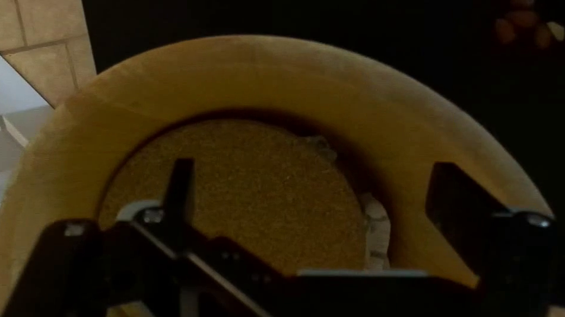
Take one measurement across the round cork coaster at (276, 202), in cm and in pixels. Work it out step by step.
True size ≈ 16.1 cm
Opposite edges: (128, 159), (363, 222)
Size in the image = √((363 - 128)² + (222 - 159)²) = 243 px
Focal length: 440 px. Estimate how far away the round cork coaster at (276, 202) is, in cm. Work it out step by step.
Depth = focal length · true size / size in the image = 440 · 16.1 / 243 = 29.2 cm
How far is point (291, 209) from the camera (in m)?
0.28
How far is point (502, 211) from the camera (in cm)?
12.5
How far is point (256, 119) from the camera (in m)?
0.28
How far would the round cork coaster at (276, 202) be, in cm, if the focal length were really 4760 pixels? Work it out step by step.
Depth = focal length · true size / size in the image = 4760 · 16.1 / 243 = 315.4 cm
